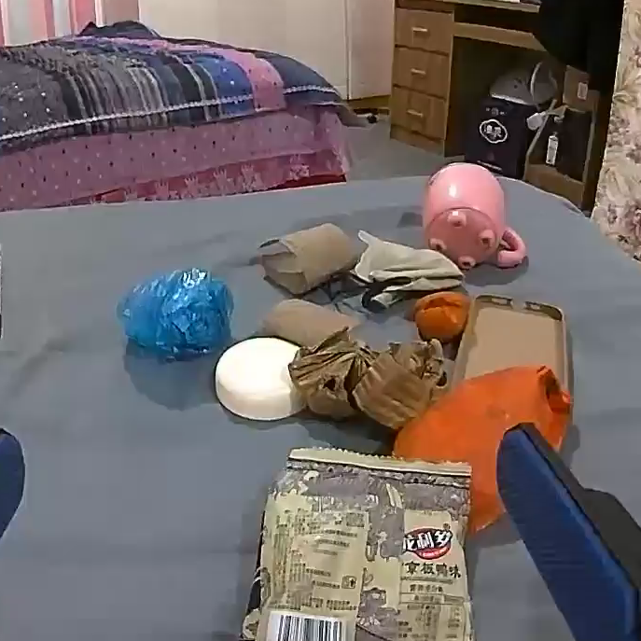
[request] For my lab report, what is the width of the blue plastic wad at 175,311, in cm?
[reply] 7.4 cm.
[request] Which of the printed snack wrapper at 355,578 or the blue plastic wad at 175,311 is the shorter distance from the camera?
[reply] The printed snack wrapper.
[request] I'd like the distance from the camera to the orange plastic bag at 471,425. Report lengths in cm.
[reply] 26.5 cm.
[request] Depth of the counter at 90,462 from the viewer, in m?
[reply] 0.293 m.
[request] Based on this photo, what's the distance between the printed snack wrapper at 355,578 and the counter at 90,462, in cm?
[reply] 15.8 cm.
